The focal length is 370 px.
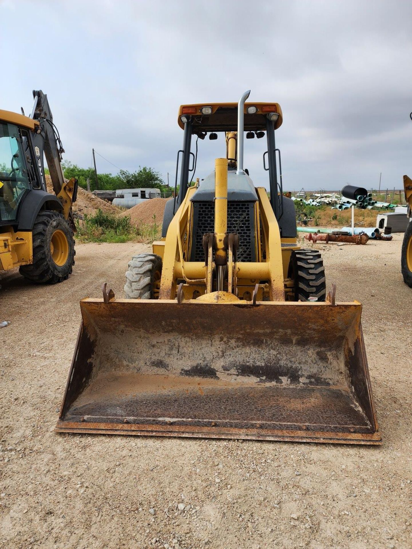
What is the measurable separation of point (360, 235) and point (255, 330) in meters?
11.5

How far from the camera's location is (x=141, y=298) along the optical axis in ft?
11.5

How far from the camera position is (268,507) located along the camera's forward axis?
1843mm

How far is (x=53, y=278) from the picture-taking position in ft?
22.1

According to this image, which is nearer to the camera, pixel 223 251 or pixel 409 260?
pixel 223 251

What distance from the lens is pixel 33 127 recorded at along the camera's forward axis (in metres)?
6.52

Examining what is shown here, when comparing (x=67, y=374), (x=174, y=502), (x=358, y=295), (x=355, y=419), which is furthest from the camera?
(x=358, y=295)

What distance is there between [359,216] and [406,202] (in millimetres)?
18193

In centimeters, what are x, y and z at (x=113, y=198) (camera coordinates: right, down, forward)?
(-866, -716, 3488)

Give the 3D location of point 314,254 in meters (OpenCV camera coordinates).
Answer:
(1.13, -0.21, 3.90)

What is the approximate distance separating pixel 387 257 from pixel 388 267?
1556 mm

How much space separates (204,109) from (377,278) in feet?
16.8

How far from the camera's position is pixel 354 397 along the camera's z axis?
2.45 meters

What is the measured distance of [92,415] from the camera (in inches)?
95.0

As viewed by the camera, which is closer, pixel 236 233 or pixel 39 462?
pixel 39 462

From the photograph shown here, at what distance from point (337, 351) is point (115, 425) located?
1597 mm

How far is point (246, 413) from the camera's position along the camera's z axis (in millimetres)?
2387

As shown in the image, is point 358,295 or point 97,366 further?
point 358,295

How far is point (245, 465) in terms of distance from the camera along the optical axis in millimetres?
2129

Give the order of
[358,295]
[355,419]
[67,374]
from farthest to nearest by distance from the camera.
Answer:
[358,295] → [67,374] → [355,419]

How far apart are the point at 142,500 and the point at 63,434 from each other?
2.63ft

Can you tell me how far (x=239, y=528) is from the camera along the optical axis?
1.73 metres

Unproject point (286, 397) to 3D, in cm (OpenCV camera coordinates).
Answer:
(54, 83, 250)
